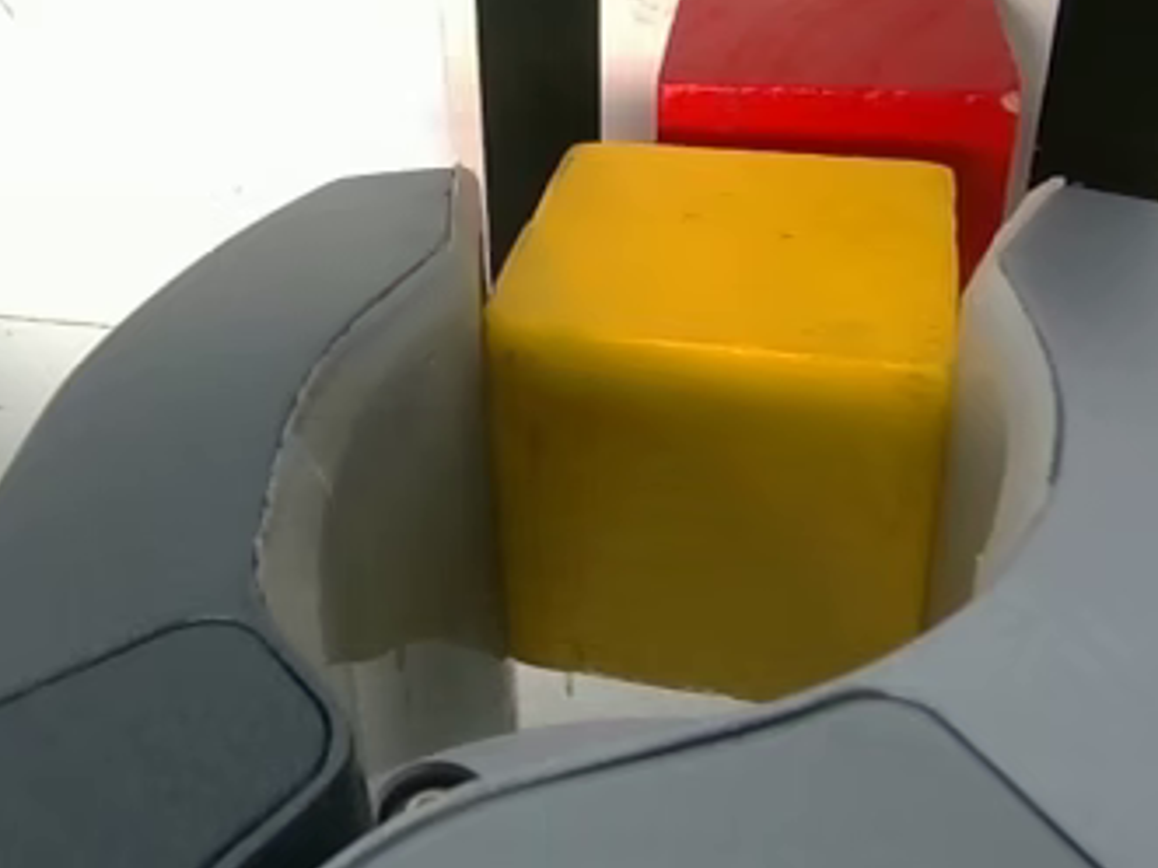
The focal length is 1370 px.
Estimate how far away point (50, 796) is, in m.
0.067
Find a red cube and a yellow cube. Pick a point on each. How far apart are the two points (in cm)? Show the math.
Red cube: pixel (834, 64), depth ≈ 16.1 cm
Yellow cube: pixel (718, 334), depth ≈ 11.4 cm
Gap across the image ≈ 3.8 cm
Depth gap = 16.1 − 11.4 = 4.7 cm
Total distance = √(gap across the image² + depth gap²) = √(3.8² + 4.7²) = 6.0 cm
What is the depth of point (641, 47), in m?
0.196
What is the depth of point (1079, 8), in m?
0.179
